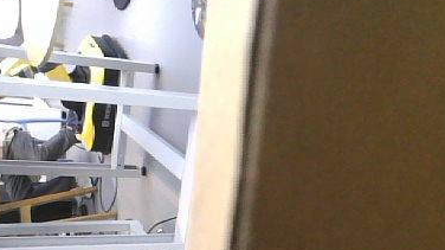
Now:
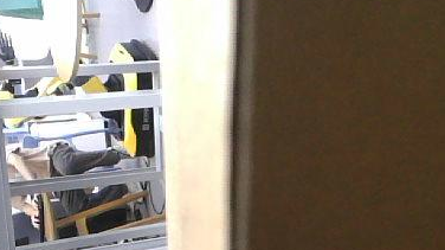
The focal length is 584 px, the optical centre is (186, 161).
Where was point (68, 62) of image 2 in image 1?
[40, 45]
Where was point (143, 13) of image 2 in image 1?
[119, 11]
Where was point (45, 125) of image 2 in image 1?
[1, 106]
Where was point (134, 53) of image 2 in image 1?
[104, 49]
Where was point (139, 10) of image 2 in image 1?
[115, 6]
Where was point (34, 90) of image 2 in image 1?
out of view
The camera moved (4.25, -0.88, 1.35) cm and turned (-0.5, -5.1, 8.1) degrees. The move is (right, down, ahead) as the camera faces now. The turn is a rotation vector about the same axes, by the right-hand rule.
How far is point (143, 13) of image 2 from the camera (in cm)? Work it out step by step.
Same point in image 1: (119, 11)
Lens distortion: small
Without the rotation = (119, 11) rotated by (0.5, 5.1, -8.1) degrees = (150, 14)
Disparity in x = 150 - 143 = 7 px, too small to triangulate
Depth by eye ≈ 349.5 cm
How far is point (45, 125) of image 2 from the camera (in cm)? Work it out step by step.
Same point in image 1: (1, 106)
Lens distortion: small
Without the rotation = (1, 106) rotated by (0.5, 5.1, -8.1) degrees = (50, 125)
Disparity in x = 50 - 45 = 5 px, too small to triangulate
Depth by eye ≈ 387.0 cm
